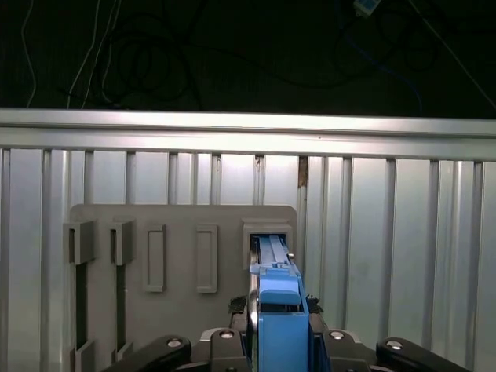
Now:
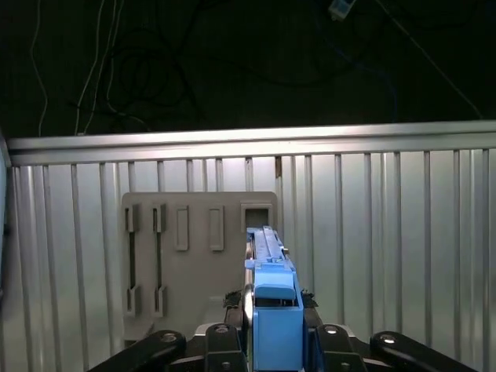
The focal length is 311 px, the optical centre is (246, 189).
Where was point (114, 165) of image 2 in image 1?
[64, 154]
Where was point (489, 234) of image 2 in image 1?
out of view
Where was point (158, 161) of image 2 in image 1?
[128, 152]
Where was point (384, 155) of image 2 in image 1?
[460, 163]
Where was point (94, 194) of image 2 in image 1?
[33, 194]
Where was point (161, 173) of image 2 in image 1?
[131, 171]
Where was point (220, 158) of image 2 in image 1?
[219, 154]
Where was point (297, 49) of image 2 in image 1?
[316, 46]
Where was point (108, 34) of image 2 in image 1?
[108, 17]
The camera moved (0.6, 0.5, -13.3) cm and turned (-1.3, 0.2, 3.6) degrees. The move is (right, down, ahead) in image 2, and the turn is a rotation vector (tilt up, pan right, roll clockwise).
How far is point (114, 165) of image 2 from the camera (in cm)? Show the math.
In image 1: (64, 154)
Lens distortion: small
Corrected for the turn = (64, 154) rotated by (1.3, -0.2, -3.6) degrees = (60, 158)
Parallax in x = 60 - 114 = -54 px
Pixels from centre = 60 - 246 = -186 px
Depth = (focal length · move right - pixels from centre · move ahead) / parallax = (311 · 0.6 - (-186) · (-13.3)) / (-54) = (186.6 - 2473.8) / (-54) = -2287.2 / (-54) = 42.4 cm
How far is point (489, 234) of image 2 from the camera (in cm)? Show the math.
In image 1: out of view, so can't triangulate
Depth by eye ≈ 41.6 cm
